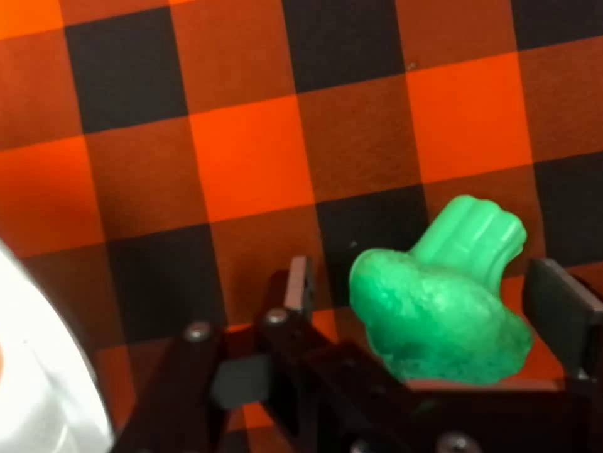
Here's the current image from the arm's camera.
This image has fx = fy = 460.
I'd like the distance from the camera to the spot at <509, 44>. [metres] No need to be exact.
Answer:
0.16 m.
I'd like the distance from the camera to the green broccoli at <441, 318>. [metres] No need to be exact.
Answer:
0.13 m.
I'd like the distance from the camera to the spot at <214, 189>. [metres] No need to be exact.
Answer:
0.18 m.
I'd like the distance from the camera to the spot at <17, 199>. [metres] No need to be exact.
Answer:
0.19 m.
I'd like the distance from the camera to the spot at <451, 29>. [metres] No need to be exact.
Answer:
0.16 m.
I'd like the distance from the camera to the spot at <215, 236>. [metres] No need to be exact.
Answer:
0.18 m.
